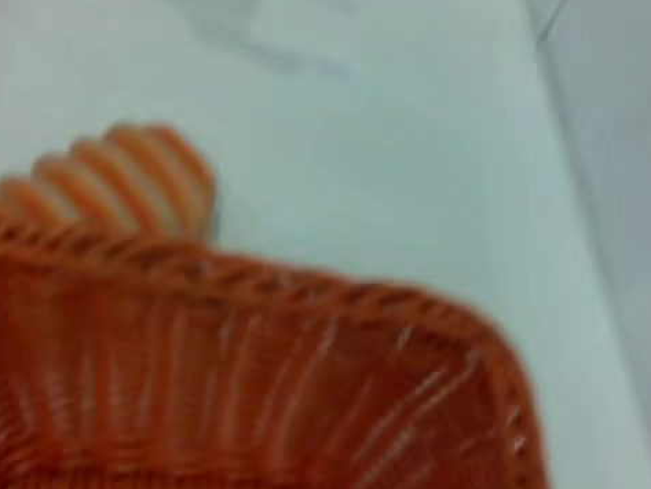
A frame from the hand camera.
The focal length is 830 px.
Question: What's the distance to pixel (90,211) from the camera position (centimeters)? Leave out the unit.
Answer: 33.4

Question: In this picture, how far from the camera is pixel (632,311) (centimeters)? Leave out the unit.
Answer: 43.4

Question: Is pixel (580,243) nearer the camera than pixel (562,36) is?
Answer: yes

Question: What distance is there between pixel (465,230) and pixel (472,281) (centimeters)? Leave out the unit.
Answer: 3.5

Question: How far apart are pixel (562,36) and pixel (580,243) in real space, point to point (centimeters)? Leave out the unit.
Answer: 16.9

